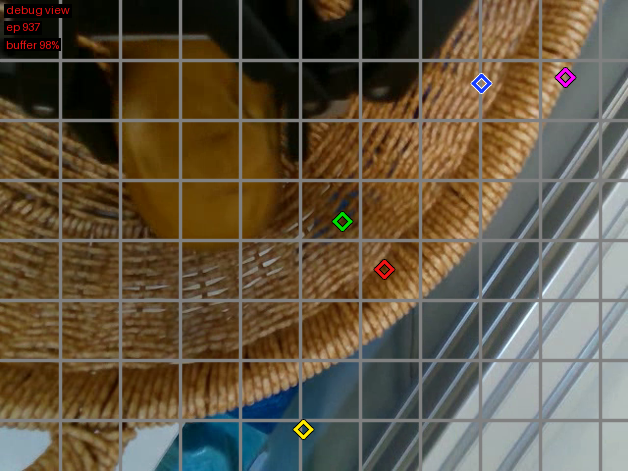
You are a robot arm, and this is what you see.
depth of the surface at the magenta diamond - 17.4 cm
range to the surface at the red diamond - 19.2 cm
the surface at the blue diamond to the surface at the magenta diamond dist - 3.2 cm
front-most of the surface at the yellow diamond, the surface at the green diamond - the surface at the green diamond
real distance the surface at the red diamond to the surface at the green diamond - 3.1 cm
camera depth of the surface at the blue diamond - 20.1 cm
